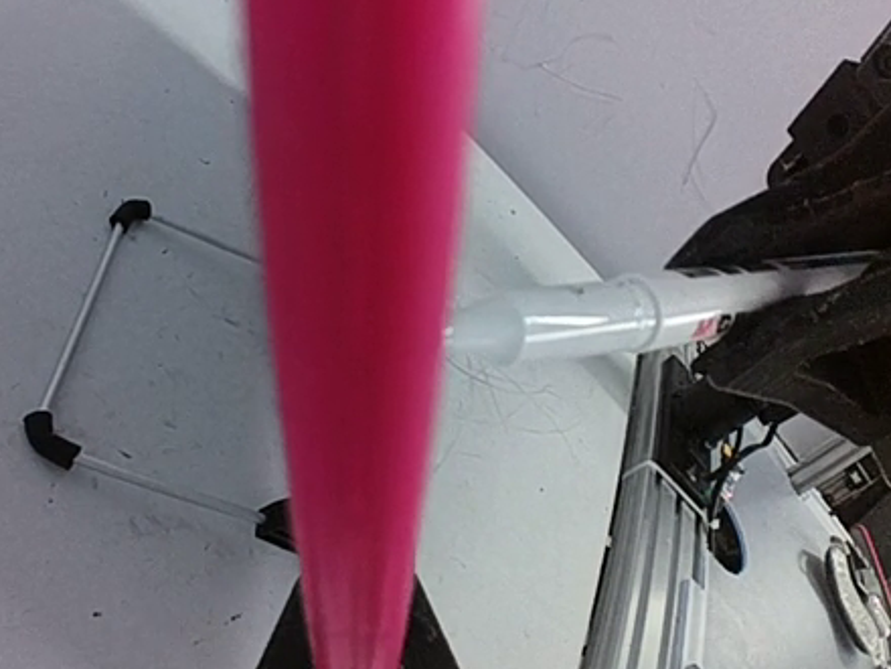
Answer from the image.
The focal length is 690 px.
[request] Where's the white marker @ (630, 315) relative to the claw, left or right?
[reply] right
